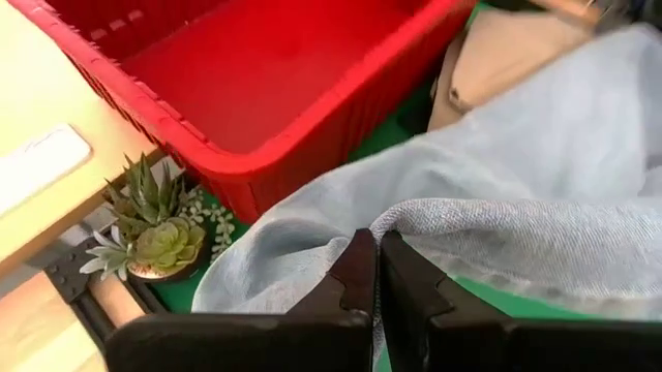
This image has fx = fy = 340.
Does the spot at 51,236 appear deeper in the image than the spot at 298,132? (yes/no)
yes

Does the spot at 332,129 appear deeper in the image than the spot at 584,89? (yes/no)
no

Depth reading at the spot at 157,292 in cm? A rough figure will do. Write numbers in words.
forty-two centimetres

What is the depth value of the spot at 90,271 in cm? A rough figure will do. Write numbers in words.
forty centimetres

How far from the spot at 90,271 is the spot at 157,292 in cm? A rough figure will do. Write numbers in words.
eight centimetres

